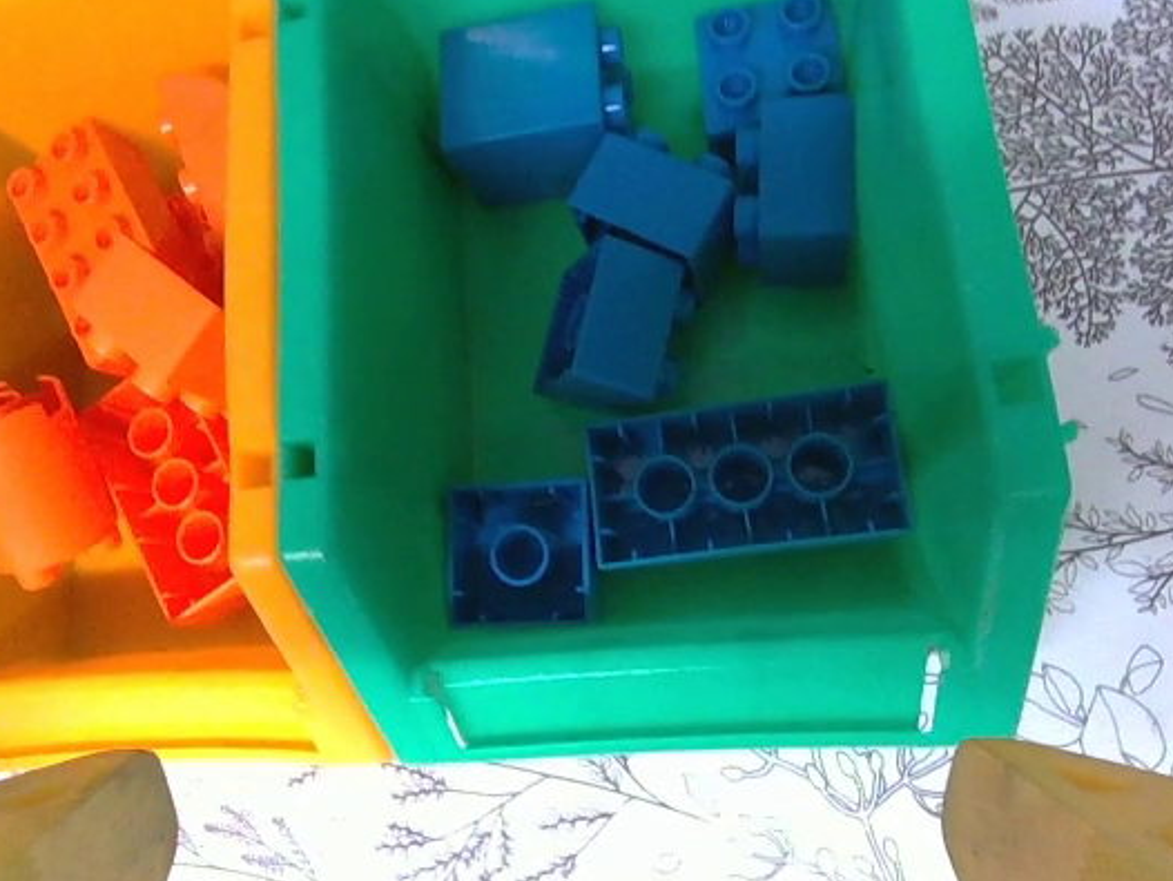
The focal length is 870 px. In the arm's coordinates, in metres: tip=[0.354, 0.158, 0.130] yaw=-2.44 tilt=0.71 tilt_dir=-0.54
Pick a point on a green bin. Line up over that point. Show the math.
Green bin: at (676, 710)
Spot straight below the gripper: (660, 729)
Offset right in the image ≈ 0.003 m
Offset up in the image ≈ 0.004 m
Image right, in the arm's axes = (cos(yaw), sin(yaw)) = (cos(-2.44), sin(-2.44)) = (-0.764, -0.645)
Image up, in the arm's axes = (-sin(yaw), cos(yaw)) = (0.645, -0.764)
Move = offset right × image right + offset up × image up = 0.003 × (-0.764, -0.645) + 0.004 × (0.645, -0.764) = (0.000, -0.005) m
New position = tip + move = (0.354, 0.158) + (0.000, -0.005) = (0.354, 0.153) m
Distance to move = √(0.000² + (-0.005)²) = 0.005 m
Lined up already (within 0.02 m)? 0.005 < 0.02, so yes
